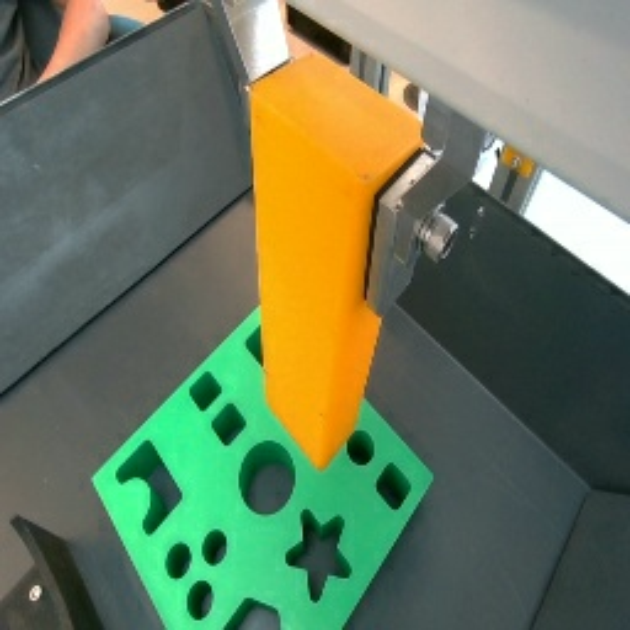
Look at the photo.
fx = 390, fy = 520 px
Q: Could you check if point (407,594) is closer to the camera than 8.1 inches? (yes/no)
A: No.
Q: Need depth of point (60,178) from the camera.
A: 18.8 inches from the camera.
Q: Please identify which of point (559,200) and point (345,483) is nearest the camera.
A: Point (345,483) is nearer the lens.
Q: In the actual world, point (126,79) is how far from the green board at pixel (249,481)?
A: ~16.8 inches
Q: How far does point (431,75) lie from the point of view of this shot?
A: Looks like 3.0 inches.
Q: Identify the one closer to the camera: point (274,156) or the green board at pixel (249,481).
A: That would be point (274,156).
